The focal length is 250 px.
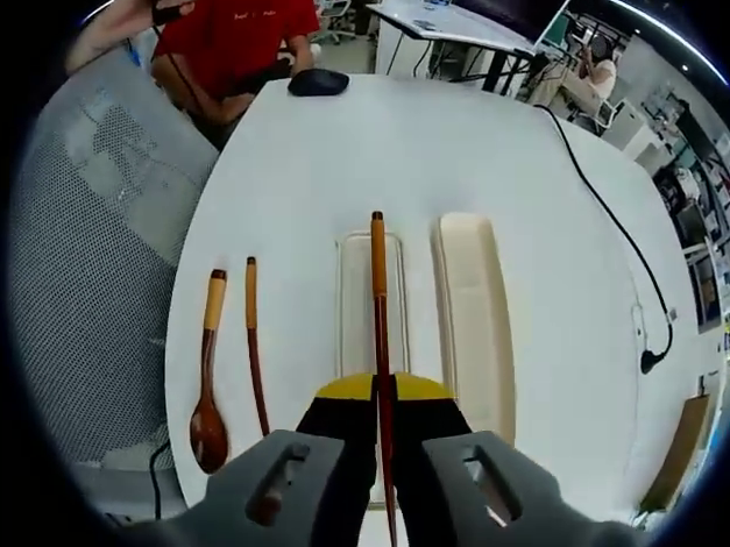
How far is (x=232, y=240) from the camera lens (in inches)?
8.43

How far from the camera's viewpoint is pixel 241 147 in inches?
10.38

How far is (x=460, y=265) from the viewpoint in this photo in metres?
0.203

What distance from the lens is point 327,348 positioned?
18.2 cm

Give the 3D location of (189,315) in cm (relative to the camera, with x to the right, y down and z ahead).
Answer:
(-16.5, 4.1, 18.6)

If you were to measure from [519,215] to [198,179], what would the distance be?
0.387 meters

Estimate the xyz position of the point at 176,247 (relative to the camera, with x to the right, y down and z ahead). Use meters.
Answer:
(-0.217, -0.028, 0.220)

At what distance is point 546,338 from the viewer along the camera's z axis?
184 millimetres

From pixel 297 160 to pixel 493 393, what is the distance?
0.992ft

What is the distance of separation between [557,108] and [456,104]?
213.8 cm

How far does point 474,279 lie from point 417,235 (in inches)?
2.56

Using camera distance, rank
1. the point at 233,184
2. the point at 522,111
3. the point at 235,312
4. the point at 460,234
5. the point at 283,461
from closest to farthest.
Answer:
1. the point at 283,461
2. the point at 235,312
3. the point at 460,234
4. the point at 233,184
5. the point at 522,111

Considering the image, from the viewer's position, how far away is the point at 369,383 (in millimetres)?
98

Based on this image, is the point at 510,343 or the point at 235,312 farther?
the point at 235,312

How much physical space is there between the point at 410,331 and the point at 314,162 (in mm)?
201

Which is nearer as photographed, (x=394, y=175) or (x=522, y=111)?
(x=394, y=175)

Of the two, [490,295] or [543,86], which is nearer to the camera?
[490,295]

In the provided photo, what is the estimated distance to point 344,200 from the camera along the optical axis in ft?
0.757

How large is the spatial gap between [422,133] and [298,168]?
0.162 m

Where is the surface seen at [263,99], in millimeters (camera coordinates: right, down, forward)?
(-173, -286, 309)

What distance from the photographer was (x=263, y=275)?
20.2 cm

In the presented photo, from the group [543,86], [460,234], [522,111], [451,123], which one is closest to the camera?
[460,234]

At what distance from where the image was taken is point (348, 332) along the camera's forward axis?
0.613ft
